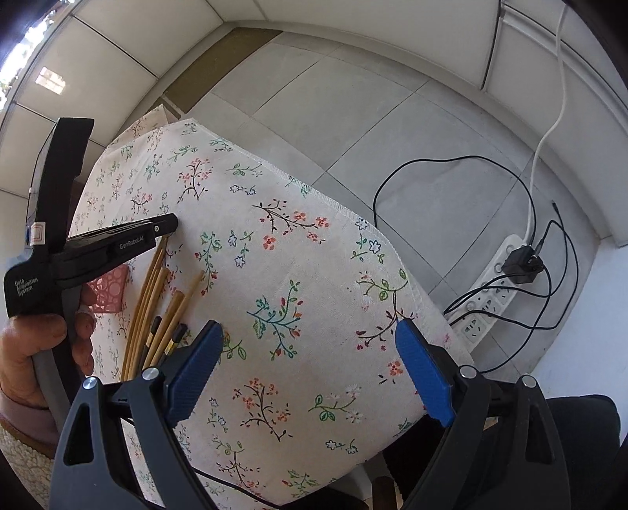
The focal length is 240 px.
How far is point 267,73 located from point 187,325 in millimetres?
718

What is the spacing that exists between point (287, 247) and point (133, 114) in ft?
3.850

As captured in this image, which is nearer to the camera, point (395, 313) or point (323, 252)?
point (395, 313)

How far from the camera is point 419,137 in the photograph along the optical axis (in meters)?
0.395

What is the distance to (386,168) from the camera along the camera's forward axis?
1.346 feet

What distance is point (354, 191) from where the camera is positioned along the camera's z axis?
425 mm

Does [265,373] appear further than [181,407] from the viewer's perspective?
Yes

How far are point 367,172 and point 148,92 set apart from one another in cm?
105.6

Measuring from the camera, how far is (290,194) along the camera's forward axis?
196 mm

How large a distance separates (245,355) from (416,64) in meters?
0.633

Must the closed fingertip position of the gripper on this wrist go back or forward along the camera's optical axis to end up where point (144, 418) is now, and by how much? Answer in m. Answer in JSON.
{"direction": "back", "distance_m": 0.085}

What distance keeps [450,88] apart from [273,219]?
0.545 m

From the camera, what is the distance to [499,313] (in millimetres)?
295

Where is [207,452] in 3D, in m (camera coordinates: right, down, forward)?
(-0.101, 0.190, 0.166)

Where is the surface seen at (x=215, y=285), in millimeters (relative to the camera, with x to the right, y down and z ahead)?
(-75, 21, 181)

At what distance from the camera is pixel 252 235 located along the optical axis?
0.173m

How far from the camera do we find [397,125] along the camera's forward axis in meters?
0.413

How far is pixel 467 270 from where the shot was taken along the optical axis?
0.342m

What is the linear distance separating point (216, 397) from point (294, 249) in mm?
141

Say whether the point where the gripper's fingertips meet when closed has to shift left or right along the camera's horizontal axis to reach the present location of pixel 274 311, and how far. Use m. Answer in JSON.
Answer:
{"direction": "left", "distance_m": 0.025}

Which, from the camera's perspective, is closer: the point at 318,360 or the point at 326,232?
the point at 318,360

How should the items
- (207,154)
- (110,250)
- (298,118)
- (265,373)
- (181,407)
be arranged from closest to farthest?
(181,407) < (110,250) < (265,373) < (207,154) < (298,118)

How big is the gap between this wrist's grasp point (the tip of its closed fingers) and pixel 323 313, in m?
0.022

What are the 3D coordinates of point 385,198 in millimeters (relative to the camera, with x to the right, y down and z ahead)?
(134, -107, 405)

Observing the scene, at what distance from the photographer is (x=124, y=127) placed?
29.27 inches

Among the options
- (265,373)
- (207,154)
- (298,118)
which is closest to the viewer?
(265,373)

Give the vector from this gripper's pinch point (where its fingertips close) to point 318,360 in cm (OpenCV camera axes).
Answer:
(0.5, 2.8, 1.7)
